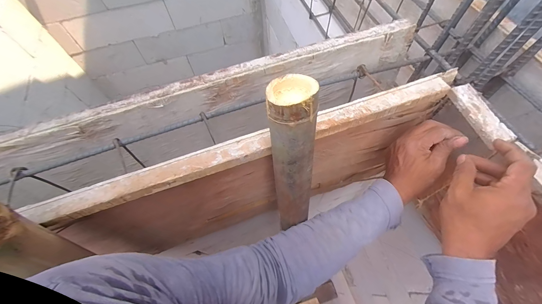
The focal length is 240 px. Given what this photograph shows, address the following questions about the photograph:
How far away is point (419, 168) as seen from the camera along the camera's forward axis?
0.361 metres

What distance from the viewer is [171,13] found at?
149.7 cm

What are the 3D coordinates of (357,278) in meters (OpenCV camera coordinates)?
(0.490, 0.720, 1.334)

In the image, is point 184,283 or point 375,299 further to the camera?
point 375,299

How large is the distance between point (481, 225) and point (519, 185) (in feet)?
0.196

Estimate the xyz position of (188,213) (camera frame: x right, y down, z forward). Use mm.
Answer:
(-158, 117, 450)

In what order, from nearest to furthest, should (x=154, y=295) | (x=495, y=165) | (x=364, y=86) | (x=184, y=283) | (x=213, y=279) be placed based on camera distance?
(x=154, y=295), (x=184, y=283), (x=213, y=279), (x=495, y=165), (x=364, y=86)

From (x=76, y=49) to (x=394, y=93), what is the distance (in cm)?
191.5

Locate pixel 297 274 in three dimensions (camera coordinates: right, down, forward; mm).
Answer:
(40, 187, 357)

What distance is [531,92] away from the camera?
1.307ft

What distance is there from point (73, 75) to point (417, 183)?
2003mm

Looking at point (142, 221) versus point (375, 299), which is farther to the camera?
point (375, 299)

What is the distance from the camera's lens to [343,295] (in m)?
1.816

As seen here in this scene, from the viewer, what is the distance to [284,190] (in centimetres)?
33.9

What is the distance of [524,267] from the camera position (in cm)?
37.9

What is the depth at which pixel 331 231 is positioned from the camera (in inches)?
14.67

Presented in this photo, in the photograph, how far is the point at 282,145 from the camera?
0.263 metres

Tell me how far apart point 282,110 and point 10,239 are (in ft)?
0.967

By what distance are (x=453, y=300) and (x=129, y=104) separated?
526 millimetres

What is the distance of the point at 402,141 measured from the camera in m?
0.383

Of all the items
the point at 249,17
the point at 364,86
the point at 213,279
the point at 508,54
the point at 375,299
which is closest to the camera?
the point at 213,279

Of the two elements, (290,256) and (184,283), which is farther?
(290,256)

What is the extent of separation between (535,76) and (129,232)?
754mm
